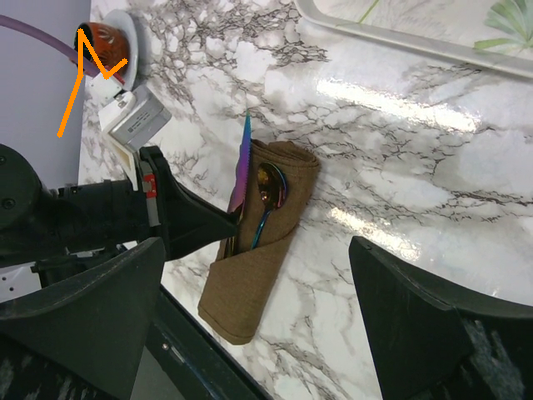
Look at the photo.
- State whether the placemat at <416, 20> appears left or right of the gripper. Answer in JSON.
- {"estimate": "right"}
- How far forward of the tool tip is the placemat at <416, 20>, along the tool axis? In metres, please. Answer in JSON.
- {"estimate_m": 0.183}
